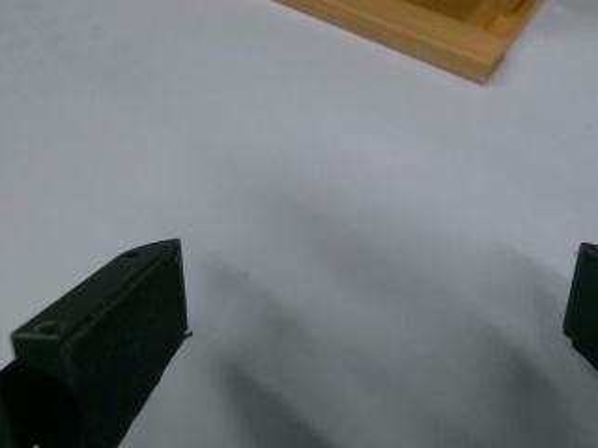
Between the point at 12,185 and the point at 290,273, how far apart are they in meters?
0.107

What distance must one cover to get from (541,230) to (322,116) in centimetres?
8.7

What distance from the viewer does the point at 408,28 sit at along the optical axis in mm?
168

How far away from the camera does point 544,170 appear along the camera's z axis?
0.438ft

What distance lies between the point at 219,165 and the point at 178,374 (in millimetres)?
72

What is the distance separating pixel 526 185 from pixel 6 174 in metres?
0.184

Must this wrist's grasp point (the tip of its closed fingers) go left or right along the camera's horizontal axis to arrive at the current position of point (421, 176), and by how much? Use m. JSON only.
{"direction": "right", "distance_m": 0.024}

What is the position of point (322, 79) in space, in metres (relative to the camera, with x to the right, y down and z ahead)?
(0.010, -0.060, 0.167)

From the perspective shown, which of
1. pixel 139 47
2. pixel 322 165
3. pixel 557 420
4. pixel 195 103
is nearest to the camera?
pixel 557 420

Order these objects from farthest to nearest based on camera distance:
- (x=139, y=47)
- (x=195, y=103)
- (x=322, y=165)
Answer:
(x=139, y=47)
(x=195, y=103)
(x=322, y=165)

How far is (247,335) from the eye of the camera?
4.56 inches

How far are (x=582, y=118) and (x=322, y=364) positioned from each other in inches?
5.17

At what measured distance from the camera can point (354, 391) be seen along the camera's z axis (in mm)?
105

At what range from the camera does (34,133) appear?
0.166 metres

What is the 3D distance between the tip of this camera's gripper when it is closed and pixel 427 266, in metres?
0.023

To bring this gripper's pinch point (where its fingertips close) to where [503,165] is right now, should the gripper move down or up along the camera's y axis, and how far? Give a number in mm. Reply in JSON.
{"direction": "up", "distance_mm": 27}

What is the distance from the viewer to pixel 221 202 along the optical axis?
5.51 inches

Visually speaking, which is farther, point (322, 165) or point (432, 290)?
point (322, 165)

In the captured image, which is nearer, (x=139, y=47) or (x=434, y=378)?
(x=434, y=378)

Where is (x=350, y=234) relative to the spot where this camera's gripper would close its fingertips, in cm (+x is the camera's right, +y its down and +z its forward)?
(-0.2, -0.3, 1.8)

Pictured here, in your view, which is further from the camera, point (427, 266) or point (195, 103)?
point (195, 103)

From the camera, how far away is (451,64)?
160 mm

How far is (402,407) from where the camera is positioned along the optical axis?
102 mm

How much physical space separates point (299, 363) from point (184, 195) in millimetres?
70

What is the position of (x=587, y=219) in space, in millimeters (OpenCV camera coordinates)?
(93, -2, 122)

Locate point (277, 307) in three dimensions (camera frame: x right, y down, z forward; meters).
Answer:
(-0.006, 0.024, 0.119)

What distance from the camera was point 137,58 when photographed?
184 mm
